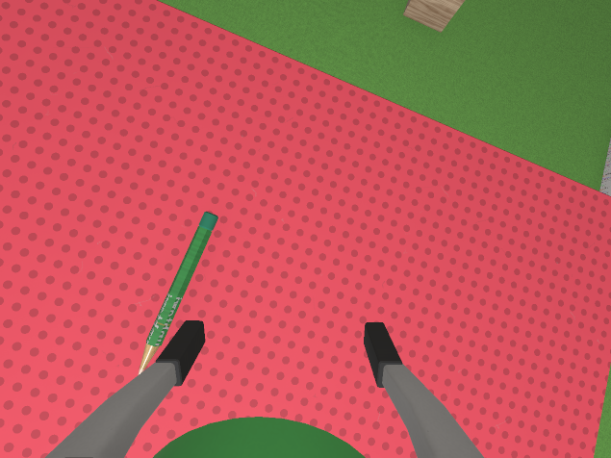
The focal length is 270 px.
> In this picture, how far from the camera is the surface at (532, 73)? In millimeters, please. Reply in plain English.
About 992 mm from the camera.
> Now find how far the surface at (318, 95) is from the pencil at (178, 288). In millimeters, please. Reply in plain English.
It's about 183 mm.
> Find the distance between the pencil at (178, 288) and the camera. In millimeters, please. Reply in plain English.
The pencil at (178, 288) sits about 184 mm away.
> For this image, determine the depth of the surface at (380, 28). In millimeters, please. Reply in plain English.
Roughly 936 mm from the viewpoint.
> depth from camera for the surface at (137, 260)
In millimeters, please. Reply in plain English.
The surface at (137, 260) sits about 192 mm away.
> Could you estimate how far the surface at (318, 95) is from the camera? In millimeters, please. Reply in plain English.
222 mm from the camera.
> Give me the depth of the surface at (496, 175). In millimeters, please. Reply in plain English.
I'd estimate 234 mm.
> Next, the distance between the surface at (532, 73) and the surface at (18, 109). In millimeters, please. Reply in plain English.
Approximately 1400 mm.
